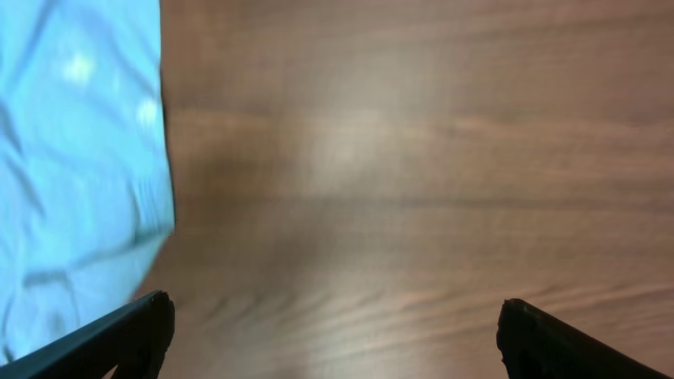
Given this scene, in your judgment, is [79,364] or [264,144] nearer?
[79,364]

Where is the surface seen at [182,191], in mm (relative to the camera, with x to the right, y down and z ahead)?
(-132, 1, 290)

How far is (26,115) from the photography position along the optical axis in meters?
0.248

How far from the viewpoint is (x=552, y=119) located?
1.036 ft

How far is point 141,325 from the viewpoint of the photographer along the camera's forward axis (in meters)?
0.081

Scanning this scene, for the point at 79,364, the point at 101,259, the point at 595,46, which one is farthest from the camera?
the point at 595,46

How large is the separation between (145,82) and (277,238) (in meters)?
0.164

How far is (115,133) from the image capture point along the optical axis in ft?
0.855

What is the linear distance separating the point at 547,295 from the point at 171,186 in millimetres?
367

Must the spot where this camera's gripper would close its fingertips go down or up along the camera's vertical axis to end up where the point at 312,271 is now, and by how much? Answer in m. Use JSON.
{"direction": "down", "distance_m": 0.039}

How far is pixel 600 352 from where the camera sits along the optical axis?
0.209 feet

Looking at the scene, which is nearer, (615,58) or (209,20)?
(209,20)

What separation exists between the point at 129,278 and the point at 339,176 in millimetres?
197

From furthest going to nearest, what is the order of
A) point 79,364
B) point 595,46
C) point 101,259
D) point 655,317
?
point 655,317 > point 595,46 > point 101,259 > point 79,364

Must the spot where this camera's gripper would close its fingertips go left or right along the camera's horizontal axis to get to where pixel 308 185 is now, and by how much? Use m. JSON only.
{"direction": "left", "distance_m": 0.026}

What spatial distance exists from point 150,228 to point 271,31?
0.632 ft

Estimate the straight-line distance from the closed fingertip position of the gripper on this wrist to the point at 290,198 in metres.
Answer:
0.211

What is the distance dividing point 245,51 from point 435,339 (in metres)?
0.314

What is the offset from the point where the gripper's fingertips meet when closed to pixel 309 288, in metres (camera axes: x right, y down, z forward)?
(-0.026, 0.056, 0.216)

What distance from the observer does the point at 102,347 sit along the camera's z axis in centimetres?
6.8

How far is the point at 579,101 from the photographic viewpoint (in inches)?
12.46

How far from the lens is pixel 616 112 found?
1.054ft

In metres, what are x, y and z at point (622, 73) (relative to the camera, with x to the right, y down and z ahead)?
(0.267, -0.110, 0.317)

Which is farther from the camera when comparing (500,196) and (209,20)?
(500,196)

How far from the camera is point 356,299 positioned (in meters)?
0.317

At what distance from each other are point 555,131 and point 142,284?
39.9 centimetres

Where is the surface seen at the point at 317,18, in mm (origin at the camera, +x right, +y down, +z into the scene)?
(-17, -144, 285)
